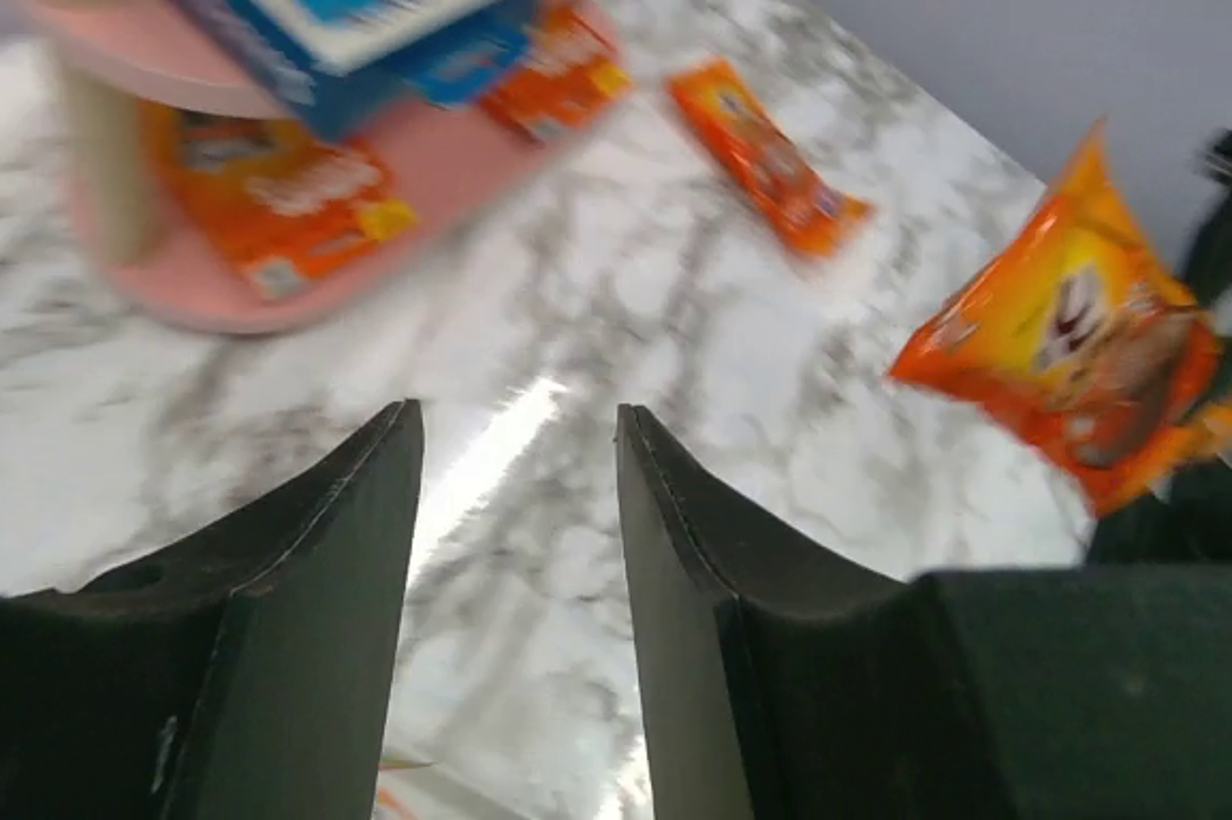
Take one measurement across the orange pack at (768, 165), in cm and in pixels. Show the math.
Real size: about 17.4 cm
Endpoints: (679, 75), (844, 242)
Size in the image = sqrt((844 - 679)^2 + (242 - 75)^2) = 235 px
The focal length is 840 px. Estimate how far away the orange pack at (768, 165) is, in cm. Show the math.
Distance from the camera = focal length * real size / size in the image = 840 * 17.4 / 235 = 62.2 cm
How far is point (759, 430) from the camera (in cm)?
51.7
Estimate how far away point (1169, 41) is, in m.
0.668
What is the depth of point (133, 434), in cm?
40.4
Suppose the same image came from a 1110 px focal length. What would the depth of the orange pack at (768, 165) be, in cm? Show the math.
Distance from the camera = focal length * real size / size in the image = 1110 * 17.4 / 235 = 82.2 cm
